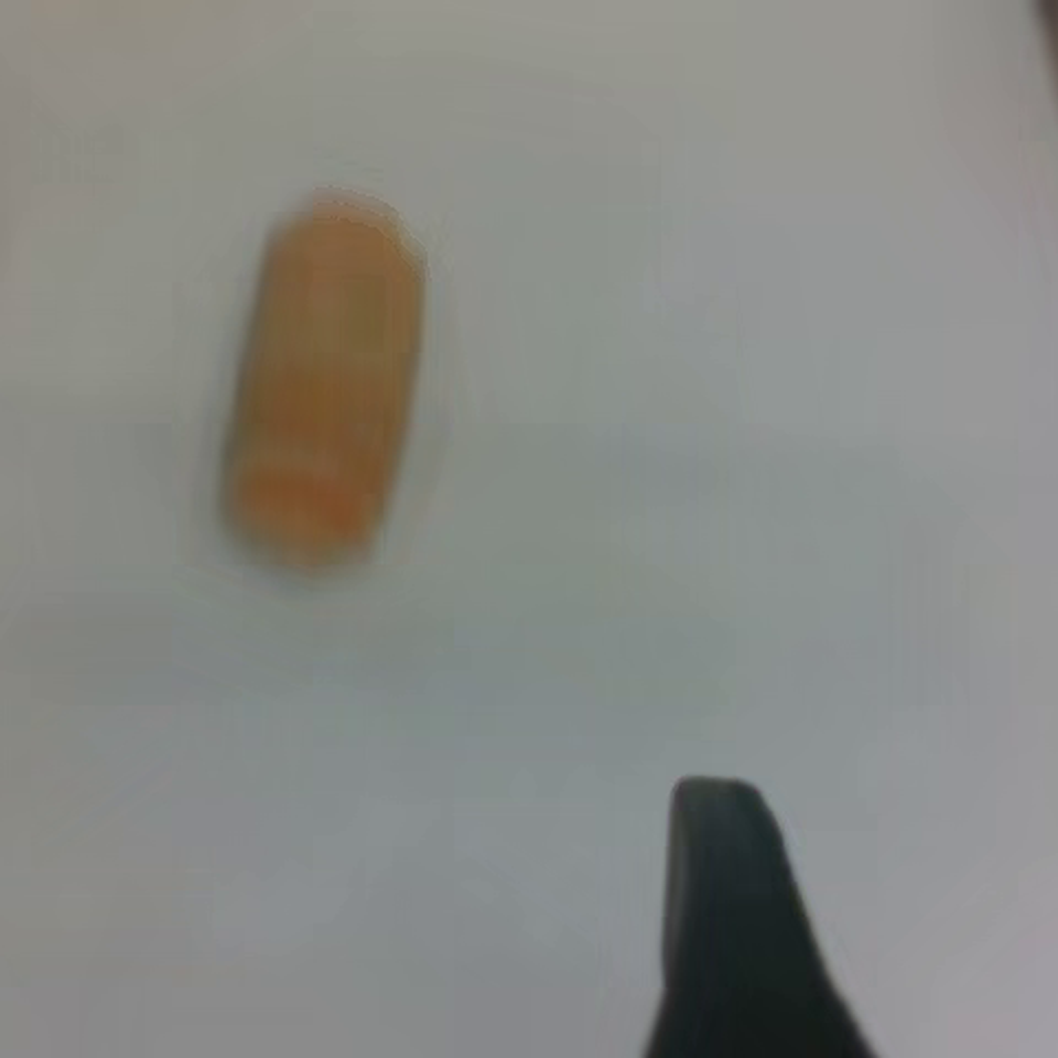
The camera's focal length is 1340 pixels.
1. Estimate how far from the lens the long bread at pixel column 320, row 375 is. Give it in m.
0.470 meters
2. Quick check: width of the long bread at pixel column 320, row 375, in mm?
63 millimeters
